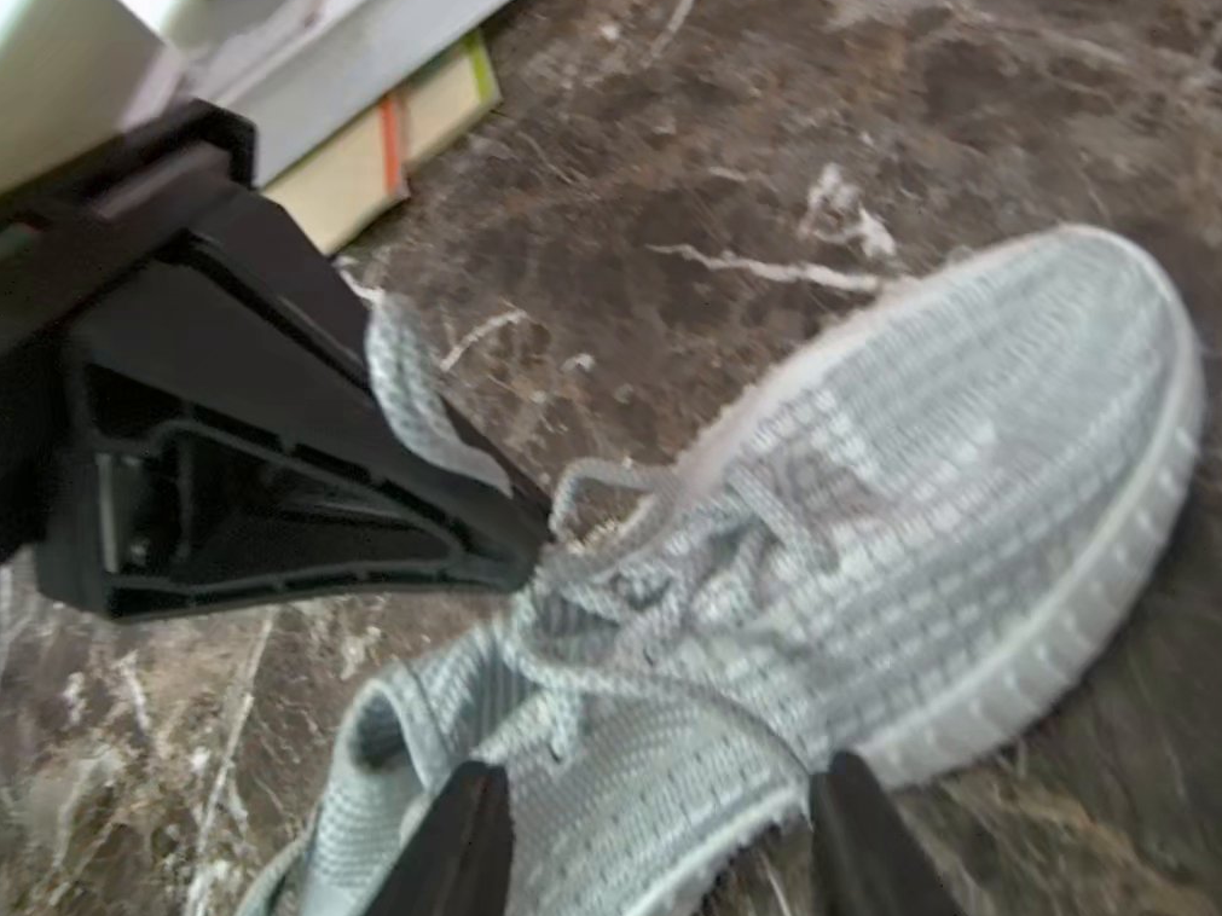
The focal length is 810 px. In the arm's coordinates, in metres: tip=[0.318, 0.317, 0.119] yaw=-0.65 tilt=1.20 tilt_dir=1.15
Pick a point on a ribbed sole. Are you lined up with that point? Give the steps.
Ribbed sole: at (1043, 654)
Where the gripper would land if it went straight down: (901, 910)
Error right in the picture ≈ 0.041 m
Error up in the picture ≈ 0.036 m
Picture right, in the arm's axes = (cos(yaw), sin(yaw)) = (cos(-0.65), sin(-0.65)) = (0.796, -0.605)
Picture up, in the arm's axes = (-sin(yaw), cos(yaw)) = (0.605, 0.796)
Move = error right × picture right + error up × picture up = 0.041 × (0.796, -0.605) + 0.036 × (0.605, 0.796) = (0.054, 0.004) m
New position = tip + move = (0.318, 0.317) + (0.054, 0.004) = (0.372, 0.321) m
Length of the move = √(0.054² + 0.004²) = 0.054 m
Lined up (within 0.02 m)? 0.054 ≥ 0.02, so no
